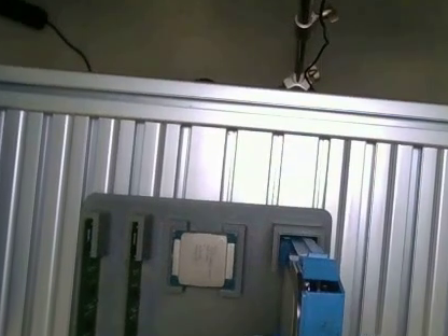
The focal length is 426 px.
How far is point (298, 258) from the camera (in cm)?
22.2
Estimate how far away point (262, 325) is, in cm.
34.5
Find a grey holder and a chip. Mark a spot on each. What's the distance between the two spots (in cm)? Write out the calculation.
Grey holder: at (151, 218), depth ~ 34.9 cm
Chip: at (201, 258), depth ~ 33.4 cm
Difference in the image plane ~ 5.4 cm
Depth difference = 34.9 - 33.4 = 1.5 cm
Straight-line distance = sqrt(difference in the image plane**2 + depth difference**2) = sqrt(5.4**2 + 1.5**2) = 5.6 cm
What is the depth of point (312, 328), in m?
0.196
